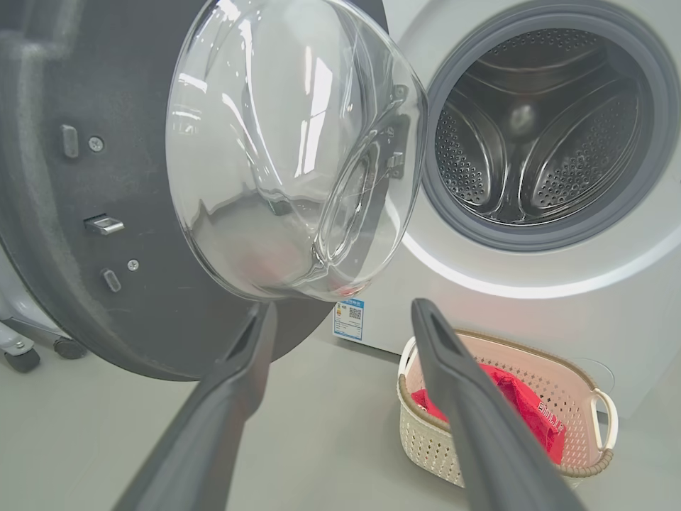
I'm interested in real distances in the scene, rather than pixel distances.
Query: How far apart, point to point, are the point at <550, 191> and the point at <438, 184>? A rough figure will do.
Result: 18cm.
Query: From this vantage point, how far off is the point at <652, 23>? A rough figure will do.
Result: 41cm.
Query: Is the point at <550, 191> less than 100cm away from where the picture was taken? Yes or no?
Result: Yes.
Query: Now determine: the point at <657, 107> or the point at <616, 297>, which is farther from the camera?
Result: The point at <616, 297>.
